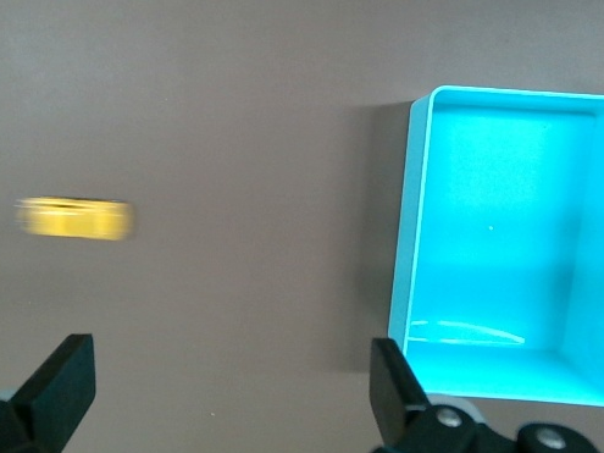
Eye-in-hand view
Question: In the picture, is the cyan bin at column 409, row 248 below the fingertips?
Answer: No.

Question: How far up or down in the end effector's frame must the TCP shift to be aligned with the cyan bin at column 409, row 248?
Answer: Down by 5.7 centimetres.

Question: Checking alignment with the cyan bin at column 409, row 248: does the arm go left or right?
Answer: Right.

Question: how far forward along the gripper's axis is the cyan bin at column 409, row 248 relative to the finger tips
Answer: 33.7 centimetres.

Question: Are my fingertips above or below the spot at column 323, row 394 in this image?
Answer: Above.

